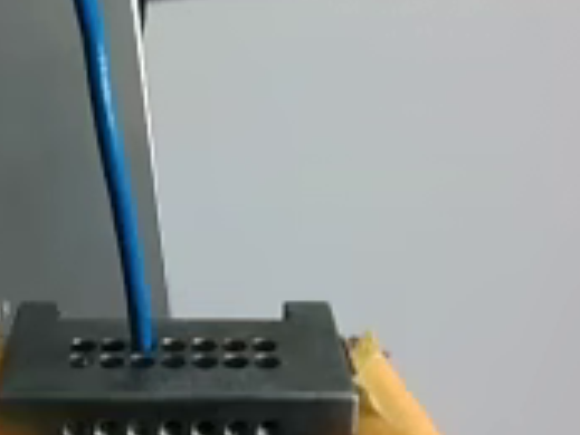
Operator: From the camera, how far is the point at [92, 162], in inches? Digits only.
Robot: 10.8
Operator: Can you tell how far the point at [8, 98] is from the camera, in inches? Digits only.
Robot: 10.2
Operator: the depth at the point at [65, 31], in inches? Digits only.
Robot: 10.2
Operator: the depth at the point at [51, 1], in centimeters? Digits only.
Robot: 25.6
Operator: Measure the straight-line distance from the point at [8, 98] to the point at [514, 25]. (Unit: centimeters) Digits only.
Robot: 29.7
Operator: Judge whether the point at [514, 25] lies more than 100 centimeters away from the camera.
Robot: No.
